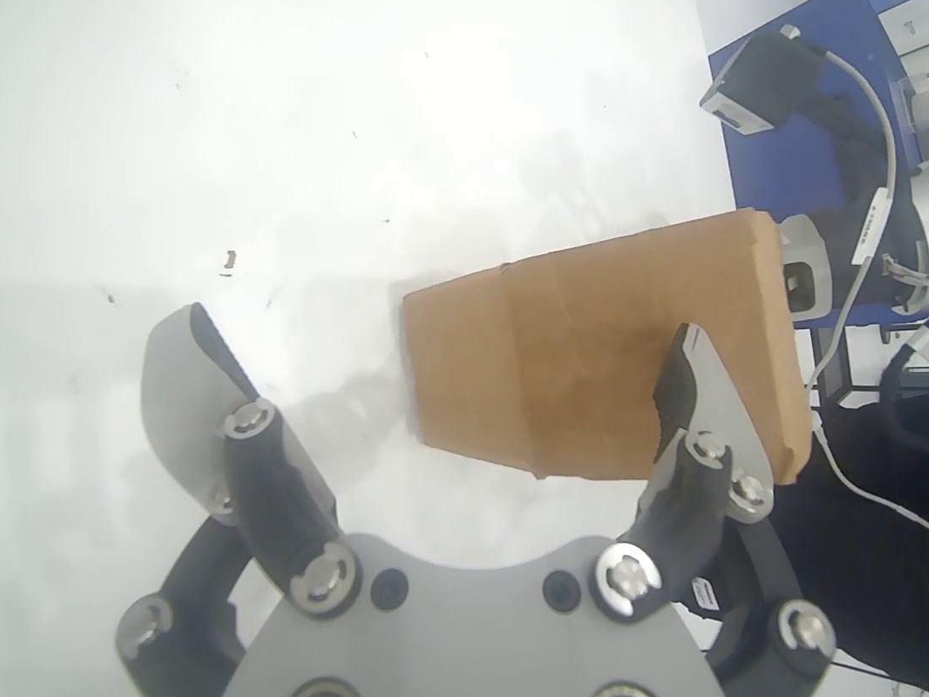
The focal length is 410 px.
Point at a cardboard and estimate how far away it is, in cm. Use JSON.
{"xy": [537, 360], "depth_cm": 15.3}
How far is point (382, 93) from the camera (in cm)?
22.4
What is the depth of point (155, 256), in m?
0.157
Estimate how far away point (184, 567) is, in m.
0.074
